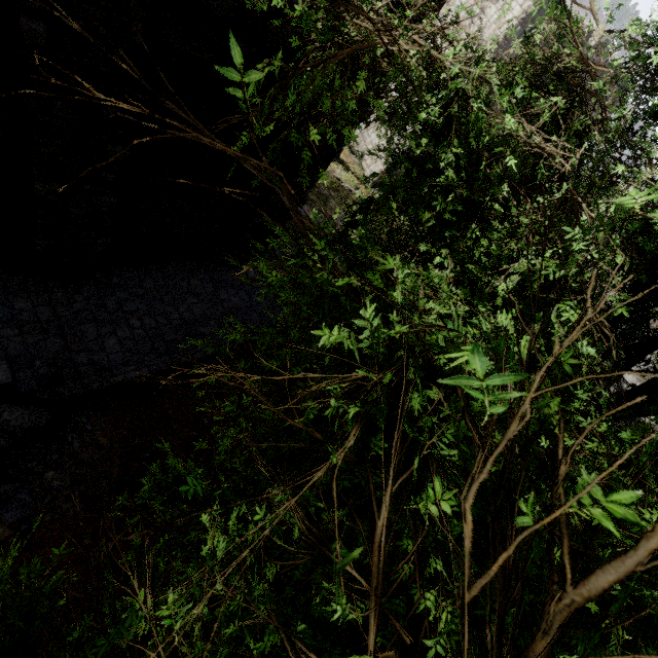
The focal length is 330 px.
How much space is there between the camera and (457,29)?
3.47 metres

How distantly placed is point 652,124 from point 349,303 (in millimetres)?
6500

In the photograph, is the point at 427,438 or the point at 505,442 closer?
the point at 505,442

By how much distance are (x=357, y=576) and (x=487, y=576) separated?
1.72 ft

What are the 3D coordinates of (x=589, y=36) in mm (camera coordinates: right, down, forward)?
(12935, -14517, 16328)

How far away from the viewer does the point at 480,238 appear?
3158mm

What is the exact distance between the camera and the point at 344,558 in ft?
2.34

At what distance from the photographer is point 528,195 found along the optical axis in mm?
3781

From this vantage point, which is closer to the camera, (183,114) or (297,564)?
(297,564)

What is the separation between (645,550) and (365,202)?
6.22m

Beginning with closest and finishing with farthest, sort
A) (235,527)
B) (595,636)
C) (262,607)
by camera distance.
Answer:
(595,636), (262,607), (235,527)

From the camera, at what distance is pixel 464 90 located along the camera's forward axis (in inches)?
109

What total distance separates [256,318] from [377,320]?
995cm

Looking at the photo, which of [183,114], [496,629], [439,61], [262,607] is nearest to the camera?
[496,629]

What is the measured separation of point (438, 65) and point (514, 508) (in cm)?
347

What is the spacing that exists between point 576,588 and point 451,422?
22.4 inches

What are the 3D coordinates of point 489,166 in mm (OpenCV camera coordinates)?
(1740, -1763, 3559)

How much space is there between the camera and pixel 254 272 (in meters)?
11.6

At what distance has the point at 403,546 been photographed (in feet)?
4.22

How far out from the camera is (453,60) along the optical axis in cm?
282

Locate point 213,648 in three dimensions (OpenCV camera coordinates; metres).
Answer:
(-0.38, 1.06, 1.09)

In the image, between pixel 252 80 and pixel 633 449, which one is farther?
pixel 252 80

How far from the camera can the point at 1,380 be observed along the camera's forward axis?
6562mm
